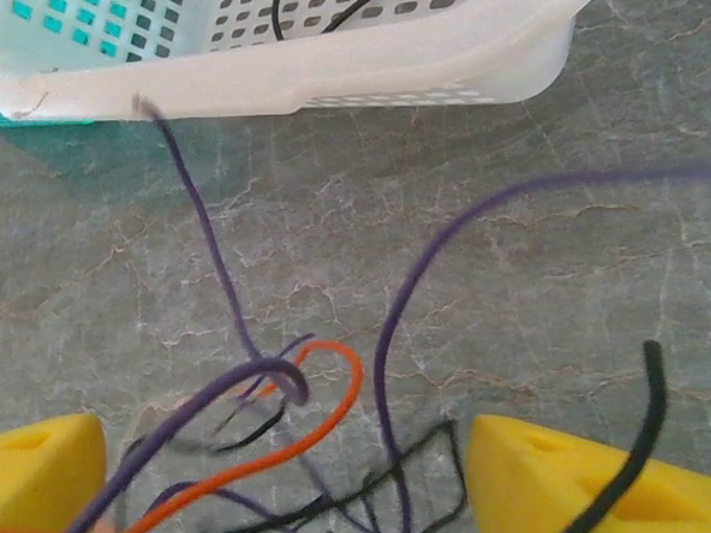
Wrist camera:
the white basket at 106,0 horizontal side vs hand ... left
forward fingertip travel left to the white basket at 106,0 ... 22.9 cm
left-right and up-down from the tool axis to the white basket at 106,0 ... 8.9 cm left, 5.7 cm up
